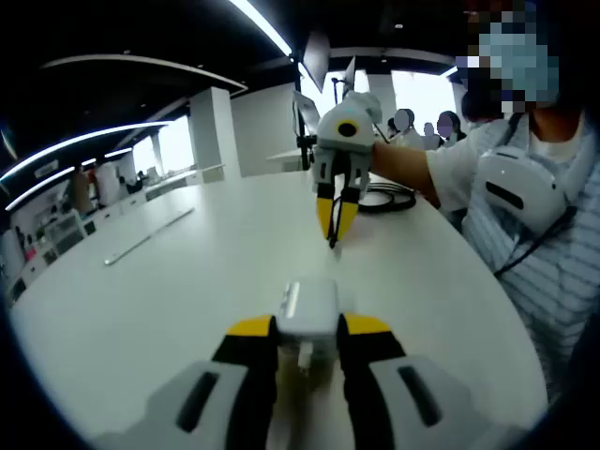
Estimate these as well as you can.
the camera and the spot at (395, 232) more than 20 cm apart? -> Yes
What is the depth value of the spot at (425, 239)? Measure in centimeters. -> 22.0 cm
Depth of the spot at (236, 201) from the viewer? Measure in centimeters. -> 51.3 cm
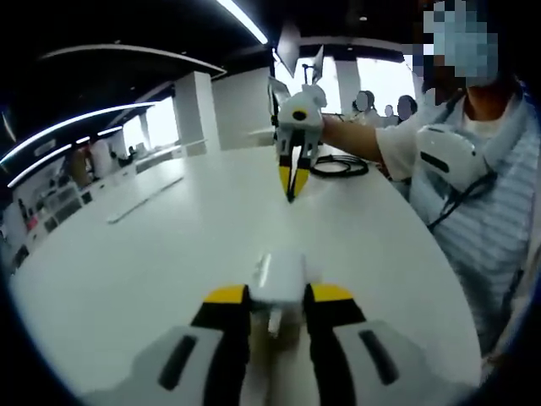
the camera and the spot at (288, 123) more than 13 cm apart? -> Yes
What is the depth value of the spot at (180, 288)? Measure in centimeters. -> 14.1 cm
Depth of the spot at (162, 329) from the viewer? Measure in centimeters. -> 9.7 cm
